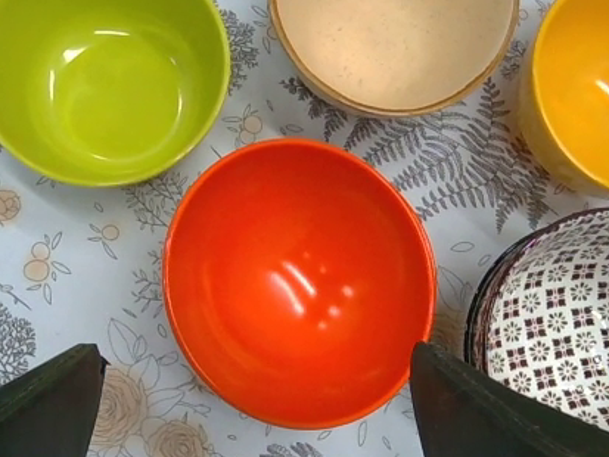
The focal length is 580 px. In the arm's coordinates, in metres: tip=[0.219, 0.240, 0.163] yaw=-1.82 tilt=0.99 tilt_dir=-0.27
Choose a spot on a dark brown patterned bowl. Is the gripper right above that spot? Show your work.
Dark brown patterned bowl: pixel (605, 314)
Going straight down, the gripper lands at: (249, 356)
Offset right in the image ~ 0.170 m
Offset up in the image ~ 0.020 m
Image right, in the arm's axes = (cos(yaw), sin(yaw)) = (cos(-1.82), sin(-1.82)) = (-0.247, -0.969)
Image up, in the arm's axes = (-sin(yaw), cos(yaw)) = (0.969, -0.247)
Move = offset right * image right + offset up * image up = 0.170 * (-0.247, -0.969) + 0.020 * (0.969, -0.247) = (-0.023, -0.170) m
Goal = tip + move = (0.219, 0.240) + (-0.023, -0.170) = (0.196, 0.070) m
Distance to move = sqrt((-0.023)**2 + (-0.170)**2) = 0.172 m
Lined up (within 0.02 m)? 0.172 >= 0.02, so no
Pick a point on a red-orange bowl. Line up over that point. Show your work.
Red-orange bowl: pixel (300, 270)
Going straight down, the gripper lands at: (249, 356)
Offset right in the image ~ 0.022 m
Offset up in the image ~ 0.038 m
Image right, in the arm's axes = (cos(yaw), sin(yaw)) = (cos(-1.82), sin(-1.82)) = (-0.247, -0.969)
Image up, in the arm's axes = (-sin(yaw), cos(yaw)) = (0.969, -0.247)
Move = offset right * image right + offset up * image up = 0.022 * (-0.247, -0.969) + 0.038 * (0.969, -0.247) = (0.031, -0.031) m
Goal = tip + move = (0.219, 0.240) + (0.031, -0.031) = (0.250, 0.209) m
Distance to move = sqrt(0.031**2 + (-0.031)**2) = 0.044 m
Already lined up (within 0.02 m)? 0.044 >= 0.02, so no
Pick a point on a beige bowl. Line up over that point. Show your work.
Beige bowl: pixel (395, 15)
Going straight down, the gripper lands at: (249, 356)
Offset right in the image ~ 0.077 m
Offset up in the image ~ 0.177 m
Image right, in the arm's axes = (cos(yaw), sin(yaw)) = (cos(-1.82), sin(-1.82)) = (-0.247, -0.969)
Image up, in the arm's axes = (-sin(yaw), cos(yaw)) = (0.969, -0.247)
Move = offset right * image right + offset up * image up = 0.077 * (-0.247, -0.969) + 0.177 * (0.969, -0.247) = (0.152, -0.118) m
Goal = tip + move = (0.219, 0.240) + (0.152, -0.118) = (0.371, 0.122) m
Distance to move = sqrt(0.152**2 + (-0.118)**2) = 0.192 m
Already lined up (within 0.02 m)? 0.192 >= 0.02, so no
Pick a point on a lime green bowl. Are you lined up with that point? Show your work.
Lime green bowl: pixel (101, 49)
Going straight down, the gripper lands at: (249, 356)
Offset right in the image ~ -0.077 m
Offset up in the image ~ 0.155 m
Image right, in the arm's axes = (cos(yaw), sin(yaw)) = (cos(-1.82), sin(-1.82)) = (-0.247, -0.969)
Image up, in the arm's axes = (-sin(yaw), cos(yaw)) = (0.969, -0.247)
Move = offset right * image right + offset up * image up = -0.077 * (-0.247, -0.969) + 0.155 * (0.969, -0.247) = (0.169, 0.036) m
Goal = tip + move = (0.219, 0.240) + (0.169, 0.036) = (0.388, 0.276) m
Distance to move = sqrt(0.169**2 + 0.036**2) = 0.173 m
Lined up (within 0.02 m)? 0.173 >= 0.02, so no
